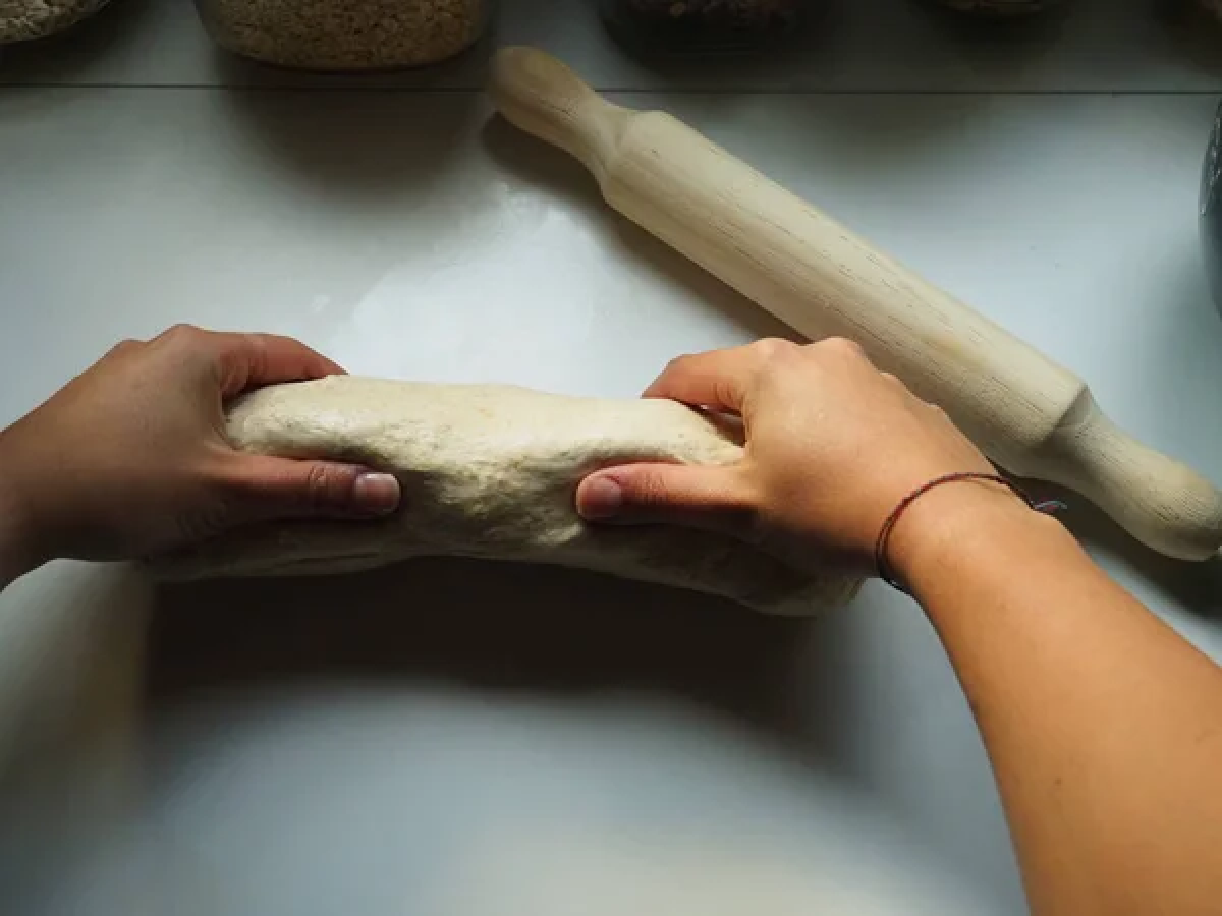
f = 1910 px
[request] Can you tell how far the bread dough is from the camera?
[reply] About 61.2 cm.
